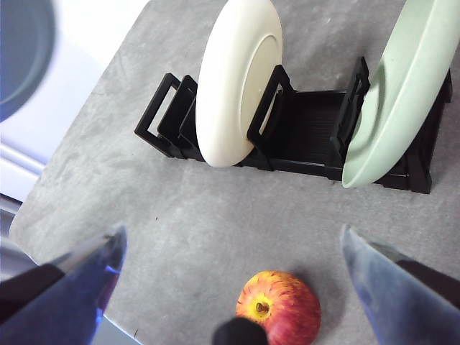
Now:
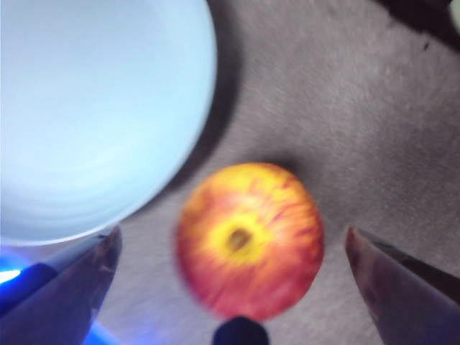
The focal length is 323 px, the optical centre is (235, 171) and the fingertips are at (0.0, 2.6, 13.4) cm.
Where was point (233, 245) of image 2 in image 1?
[257, 310]
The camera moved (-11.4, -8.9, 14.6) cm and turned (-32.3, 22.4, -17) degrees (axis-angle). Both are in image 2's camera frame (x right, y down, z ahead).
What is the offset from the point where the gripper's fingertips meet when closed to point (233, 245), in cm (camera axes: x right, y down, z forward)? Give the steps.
In image 1: (257, 310)
Lens distortion: small
Without the rotation = (257, 310) rotated by (32.3, -22.4, 17) degrees = (114, 103)
Disparity in y = 103 - 245 = -142 px
Pixels from centre = 103 - 171 = -68 px
Depth = (focal length * move down - pixels from centre * move ahead) / disparity = (323 * (-8.9) - (-68) * 14.6) / (-142) = (-2874.7 - (-992.8)) / (-142) = -1881.9 / (-142) = 13.3 cm
Right of the camera = (x - centre x) * depth / focal length = (233 - 235) * 13.3 / 323 = -0.1 cm
Down from the camera = (y - centre y) * depth / focal length = (245 - 171) * 13.3 / 323 = 3.0 cm
From the fingertips = (right, down, depth) - fingertips = (-0.1, 3.0, 13.3) - (0.0, 2.6, 13.4) = (-0.1, 0.4, -0.1) cm
Between the fingers? yes
